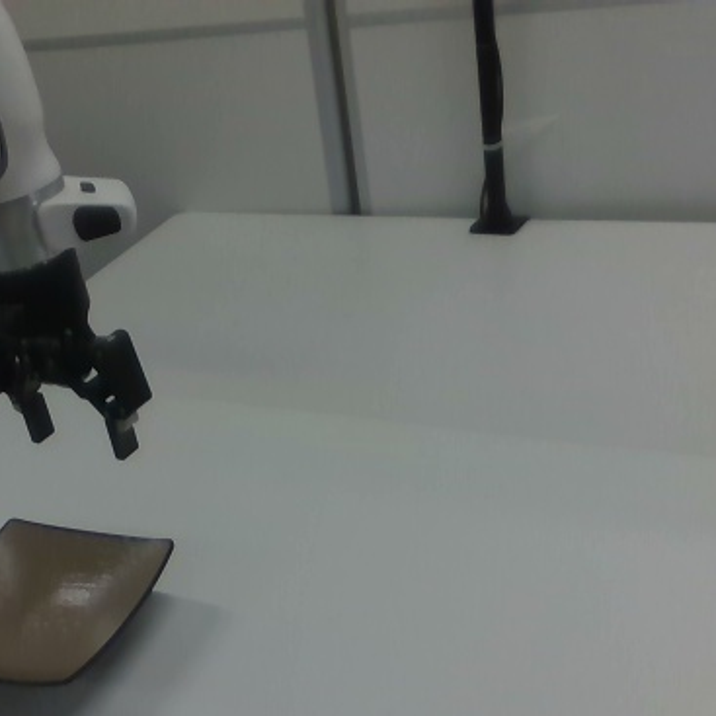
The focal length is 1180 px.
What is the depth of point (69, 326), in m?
0.859
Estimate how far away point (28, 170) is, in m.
0.798
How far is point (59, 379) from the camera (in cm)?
89.8
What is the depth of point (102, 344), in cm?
85.1
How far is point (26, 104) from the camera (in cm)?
78.5
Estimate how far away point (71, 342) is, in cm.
86.7
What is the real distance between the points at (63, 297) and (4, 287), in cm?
4.2
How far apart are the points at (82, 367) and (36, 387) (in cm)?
8.7
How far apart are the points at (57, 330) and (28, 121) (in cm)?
14.8
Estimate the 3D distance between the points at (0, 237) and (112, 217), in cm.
7.8
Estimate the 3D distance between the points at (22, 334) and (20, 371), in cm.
6.2
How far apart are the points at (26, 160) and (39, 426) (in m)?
0.240
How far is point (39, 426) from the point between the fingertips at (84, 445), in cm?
4.5
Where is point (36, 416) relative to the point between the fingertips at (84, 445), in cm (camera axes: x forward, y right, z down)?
1.2, -4.1, -2.4
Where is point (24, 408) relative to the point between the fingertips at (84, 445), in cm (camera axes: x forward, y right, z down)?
0.0, -4.8, -3.0
